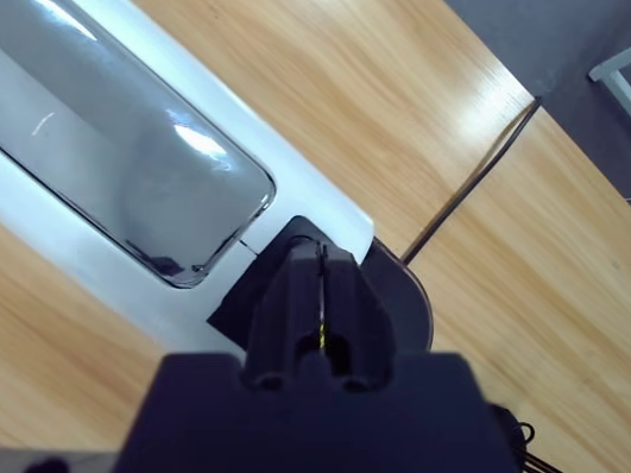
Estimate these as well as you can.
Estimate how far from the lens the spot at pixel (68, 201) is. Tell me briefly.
The distance from the camera to the spot at pixel (68, 201) is 11.2 centimeters.
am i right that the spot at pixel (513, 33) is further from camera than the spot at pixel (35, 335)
yes
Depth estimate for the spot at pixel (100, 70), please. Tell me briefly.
Relative to the camera, the spot at pixel (100, 70) sits at a depth of 12.0 centimeters.
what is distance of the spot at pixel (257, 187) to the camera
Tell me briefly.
From the viewpoint of this photo, the spot at pixel (257, 187) is 12.6 centimeters away.
